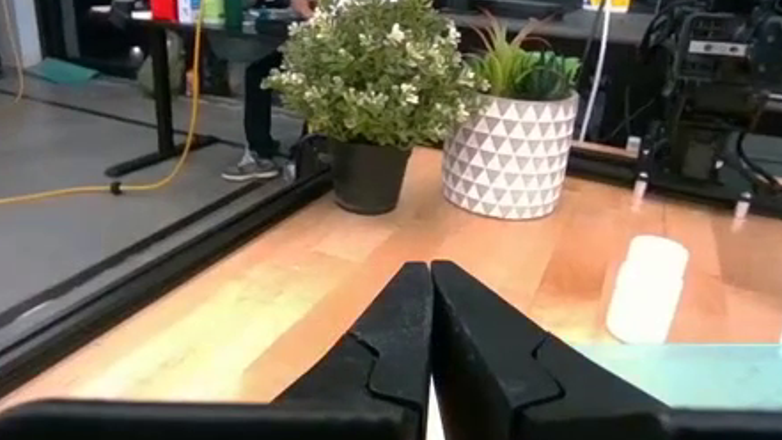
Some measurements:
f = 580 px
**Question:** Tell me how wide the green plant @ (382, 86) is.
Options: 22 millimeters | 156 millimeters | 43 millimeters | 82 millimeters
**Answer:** 156 millimeters

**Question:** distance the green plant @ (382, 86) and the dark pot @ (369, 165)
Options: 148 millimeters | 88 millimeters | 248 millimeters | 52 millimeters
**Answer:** 88 millimeters

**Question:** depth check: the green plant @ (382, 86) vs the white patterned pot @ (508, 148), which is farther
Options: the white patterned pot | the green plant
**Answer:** the white patterned pot

